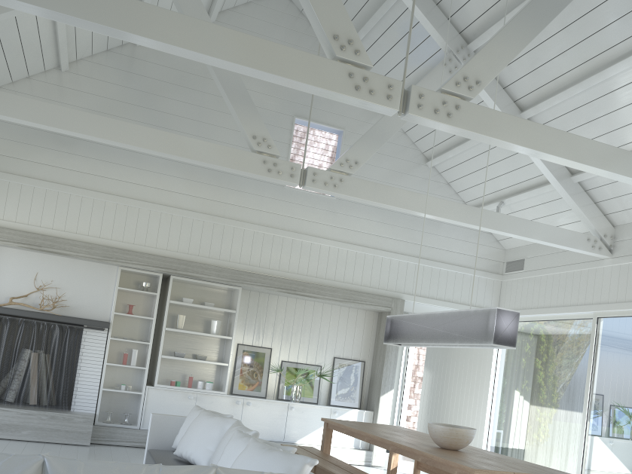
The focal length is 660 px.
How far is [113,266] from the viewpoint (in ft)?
27.9

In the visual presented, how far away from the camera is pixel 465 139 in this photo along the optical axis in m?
9.07

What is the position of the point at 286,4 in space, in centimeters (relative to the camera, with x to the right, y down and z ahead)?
(-39, -315, 966)

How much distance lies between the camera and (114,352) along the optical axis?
8.60 meters

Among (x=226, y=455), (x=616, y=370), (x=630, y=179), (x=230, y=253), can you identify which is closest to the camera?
(x=226, y=455)

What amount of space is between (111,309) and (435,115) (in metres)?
5.26

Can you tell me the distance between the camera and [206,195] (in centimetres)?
889

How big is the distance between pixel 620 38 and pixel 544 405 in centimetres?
470

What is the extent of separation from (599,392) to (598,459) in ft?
2.62

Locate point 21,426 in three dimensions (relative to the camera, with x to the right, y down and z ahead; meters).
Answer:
(-3.37, 2.17, 7.49)

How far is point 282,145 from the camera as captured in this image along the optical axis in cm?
934

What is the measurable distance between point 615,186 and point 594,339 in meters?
1.86

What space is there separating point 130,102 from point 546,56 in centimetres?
500

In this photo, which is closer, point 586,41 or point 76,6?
point 76,6

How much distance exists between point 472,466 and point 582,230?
5359mm

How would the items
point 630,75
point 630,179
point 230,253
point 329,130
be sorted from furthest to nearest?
point 329,130 > point 230,253 > point 630,75 > point 630,179

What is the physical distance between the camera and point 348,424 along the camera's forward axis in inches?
247

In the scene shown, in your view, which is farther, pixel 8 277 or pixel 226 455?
pixel 8 277

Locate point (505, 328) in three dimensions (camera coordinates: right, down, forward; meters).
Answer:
(1.38, 0.66, 4.74)

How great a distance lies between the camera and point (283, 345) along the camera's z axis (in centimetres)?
929

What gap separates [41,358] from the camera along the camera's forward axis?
8.39m

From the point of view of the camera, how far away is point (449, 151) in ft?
30.8

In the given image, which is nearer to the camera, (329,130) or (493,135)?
(493,135)
